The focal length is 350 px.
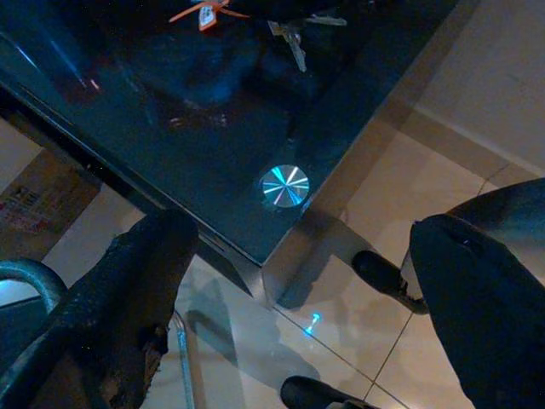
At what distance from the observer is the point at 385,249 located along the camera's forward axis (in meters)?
0.760

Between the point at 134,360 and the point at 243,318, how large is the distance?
2.264ft

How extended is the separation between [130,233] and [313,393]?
2.129 ft

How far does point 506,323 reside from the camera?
0.062 metres

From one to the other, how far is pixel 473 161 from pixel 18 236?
986 mm

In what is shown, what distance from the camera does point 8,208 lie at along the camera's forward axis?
1.982 feet

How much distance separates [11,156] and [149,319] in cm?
68.7

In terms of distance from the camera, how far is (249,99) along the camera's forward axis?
23.4 cm

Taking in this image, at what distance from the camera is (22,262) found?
328 millimetres

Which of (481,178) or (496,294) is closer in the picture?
(496,294)

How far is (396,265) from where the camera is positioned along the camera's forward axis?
2.453 ft

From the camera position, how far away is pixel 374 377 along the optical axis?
0.678 metres

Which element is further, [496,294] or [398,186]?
[398,186]

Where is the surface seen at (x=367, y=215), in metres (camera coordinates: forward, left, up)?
(0.787, -0.213, -0.013)

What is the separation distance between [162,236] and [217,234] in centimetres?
12.5

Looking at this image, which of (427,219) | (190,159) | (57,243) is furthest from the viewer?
(57,243)

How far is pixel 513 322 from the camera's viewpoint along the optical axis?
0.198 feet

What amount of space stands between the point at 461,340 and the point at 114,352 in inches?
2.76

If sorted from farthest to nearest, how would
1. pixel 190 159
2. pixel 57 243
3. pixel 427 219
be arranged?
pixel 57 243 → pixel 190 159 → pixel 427 219

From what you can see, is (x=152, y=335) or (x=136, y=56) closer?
(x=152, y=335)

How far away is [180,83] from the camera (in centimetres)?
24.0

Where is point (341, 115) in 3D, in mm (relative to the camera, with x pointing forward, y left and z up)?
(229, -45, 63)

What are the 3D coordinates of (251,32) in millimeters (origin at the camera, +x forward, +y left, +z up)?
(252, 17, 131)
